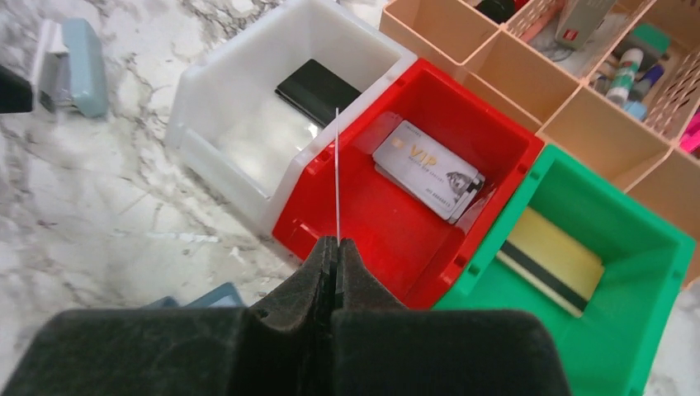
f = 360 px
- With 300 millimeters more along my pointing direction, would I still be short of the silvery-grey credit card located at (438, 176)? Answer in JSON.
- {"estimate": false}
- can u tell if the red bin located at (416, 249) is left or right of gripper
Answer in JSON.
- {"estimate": "right"}
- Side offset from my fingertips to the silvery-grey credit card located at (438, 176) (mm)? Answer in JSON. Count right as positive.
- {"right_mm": 83}
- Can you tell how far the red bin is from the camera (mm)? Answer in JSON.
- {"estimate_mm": 306}
